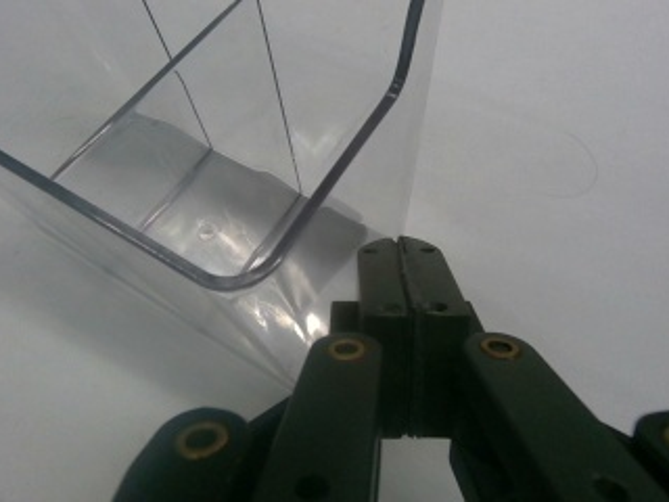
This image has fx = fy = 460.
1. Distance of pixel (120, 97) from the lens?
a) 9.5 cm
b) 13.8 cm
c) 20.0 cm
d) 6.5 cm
c) 20.0 cm
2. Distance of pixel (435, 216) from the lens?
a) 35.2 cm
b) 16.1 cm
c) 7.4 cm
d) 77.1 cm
b) 16.1 cm
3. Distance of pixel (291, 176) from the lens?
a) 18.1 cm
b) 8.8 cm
a) 18.1 cm
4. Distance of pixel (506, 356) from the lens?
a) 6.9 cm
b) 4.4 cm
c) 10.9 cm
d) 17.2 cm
a) 6.9 cm
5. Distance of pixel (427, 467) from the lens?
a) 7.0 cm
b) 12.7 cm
b) 12.7 cm
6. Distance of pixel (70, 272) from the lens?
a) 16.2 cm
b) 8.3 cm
a) 16.2 cm
